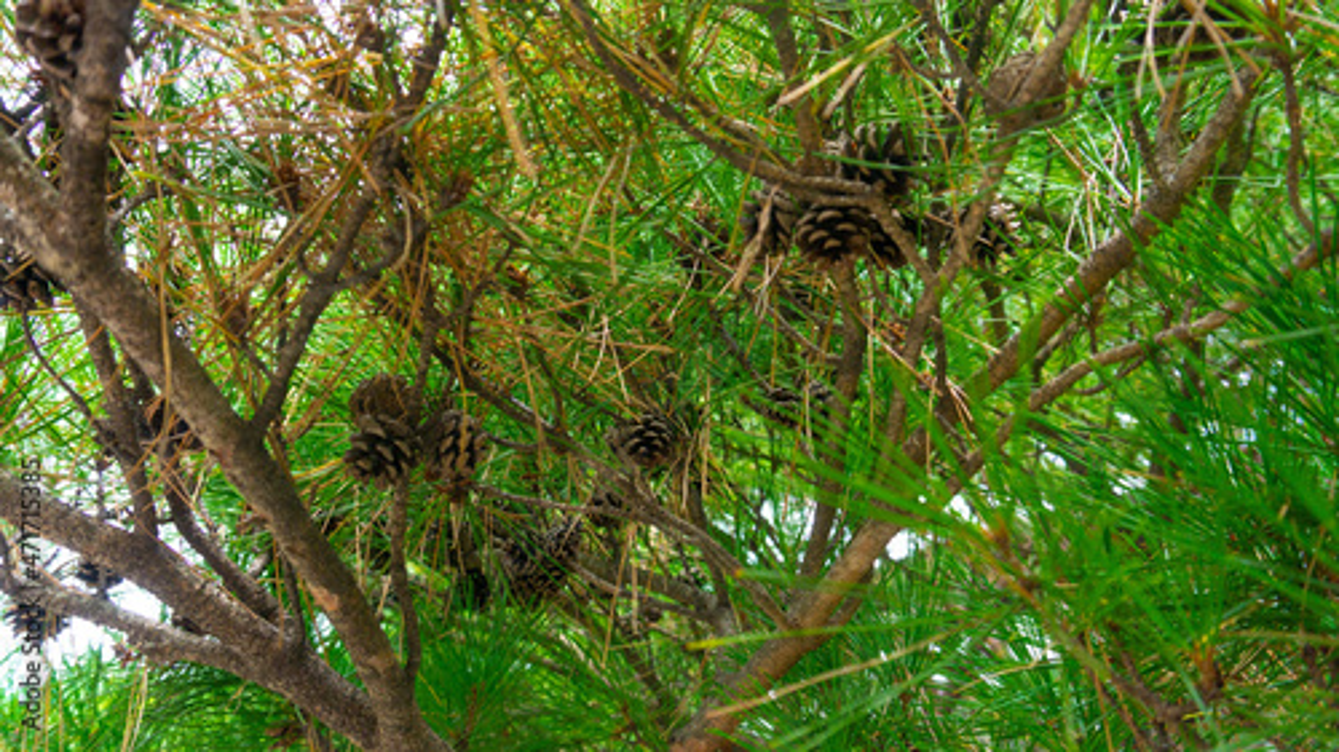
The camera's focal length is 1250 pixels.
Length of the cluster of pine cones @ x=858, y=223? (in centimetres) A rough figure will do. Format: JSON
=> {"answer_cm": 12}
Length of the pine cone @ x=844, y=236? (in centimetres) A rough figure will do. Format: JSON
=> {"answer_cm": 5}
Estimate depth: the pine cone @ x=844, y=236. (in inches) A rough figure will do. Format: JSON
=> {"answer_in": 23}
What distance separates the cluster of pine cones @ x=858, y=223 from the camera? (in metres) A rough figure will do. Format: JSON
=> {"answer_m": 0.59}
